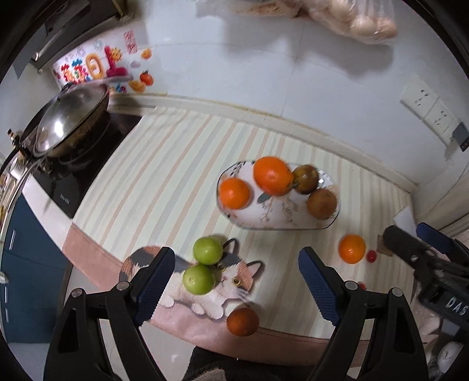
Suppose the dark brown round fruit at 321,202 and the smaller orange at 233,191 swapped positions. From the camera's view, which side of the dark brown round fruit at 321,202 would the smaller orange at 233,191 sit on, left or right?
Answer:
right
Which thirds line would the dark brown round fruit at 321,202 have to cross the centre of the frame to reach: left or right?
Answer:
left
